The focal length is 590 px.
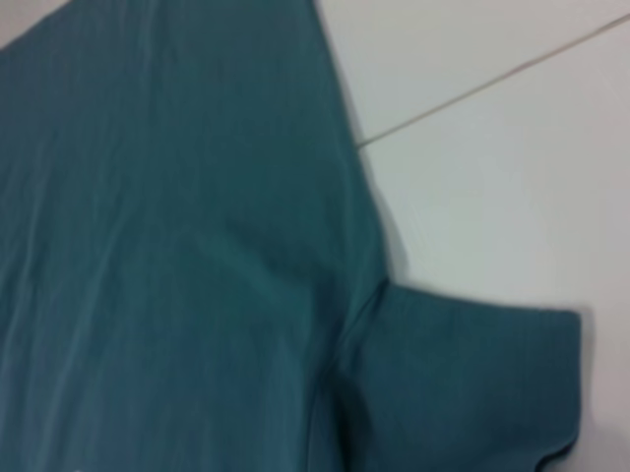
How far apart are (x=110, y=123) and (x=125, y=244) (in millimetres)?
119

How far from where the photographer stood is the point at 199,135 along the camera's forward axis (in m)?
0.38

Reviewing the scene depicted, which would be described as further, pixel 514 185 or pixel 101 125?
pixel 101 125

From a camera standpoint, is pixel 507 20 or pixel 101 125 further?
pixel 101 125

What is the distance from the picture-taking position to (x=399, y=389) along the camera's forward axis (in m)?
0.24

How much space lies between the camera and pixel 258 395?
10.62 inches

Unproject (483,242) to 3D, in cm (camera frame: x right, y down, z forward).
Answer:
(7.0, 0.2, 25.7)

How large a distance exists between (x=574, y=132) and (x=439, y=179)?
0.06 meters

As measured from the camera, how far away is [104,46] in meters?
0.50

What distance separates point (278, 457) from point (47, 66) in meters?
0.43

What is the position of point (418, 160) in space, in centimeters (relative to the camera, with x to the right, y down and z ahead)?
(4.8, -3.8, 29.3)

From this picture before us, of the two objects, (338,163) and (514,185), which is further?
(338,163)

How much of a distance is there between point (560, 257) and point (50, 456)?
0.27m

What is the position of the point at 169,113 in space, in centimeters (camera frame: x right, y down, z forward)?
(-10.3, -8.6, 41.1)

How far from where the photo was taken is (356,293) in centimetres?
27.1

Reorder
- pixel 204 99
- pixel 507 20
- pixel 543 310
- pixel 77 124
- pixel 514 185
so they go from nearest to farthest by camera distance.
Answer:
pixel 543 310 < pixel 514 185 < pixel 507 20 < pixel 204 99 < pixel 77 124

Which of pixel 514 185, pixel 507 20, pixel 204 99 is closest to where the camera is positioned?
pixel 514 185

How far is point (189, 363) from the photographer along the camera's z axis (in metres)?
0.30

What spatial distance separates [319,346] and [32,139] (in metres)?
0.34

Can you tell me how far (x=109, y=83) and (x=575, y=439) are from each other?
1.341 ft

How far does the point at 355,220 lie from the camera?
293 mm

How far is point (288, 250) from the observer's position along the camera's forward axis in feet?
0.99

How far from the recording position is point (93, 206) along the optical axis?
40.2cm
